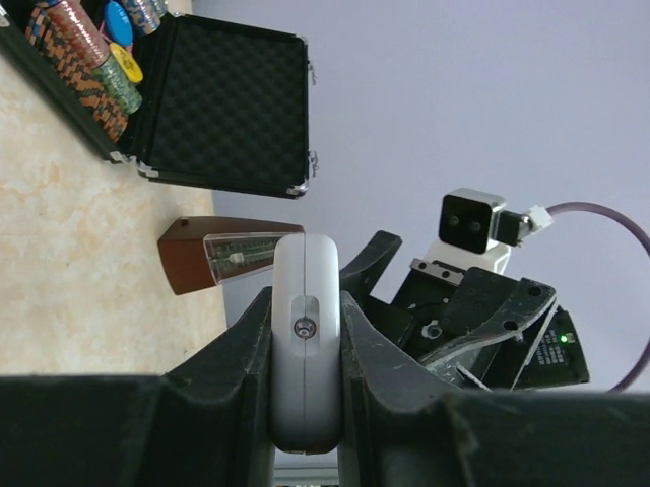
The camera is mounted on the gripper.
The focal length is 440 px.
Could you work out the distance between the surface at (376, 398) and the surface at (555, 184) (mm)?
882 millimeters
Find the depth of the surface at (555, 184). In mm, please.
832 millimeters
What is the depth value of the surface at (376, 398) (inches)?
2.6 inches
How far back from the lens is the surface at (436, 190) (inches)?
33.9 inches
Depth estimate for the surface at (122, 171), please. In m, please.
0.539 meters
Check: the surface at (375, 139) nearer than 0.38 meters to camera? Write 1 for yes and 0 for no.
0
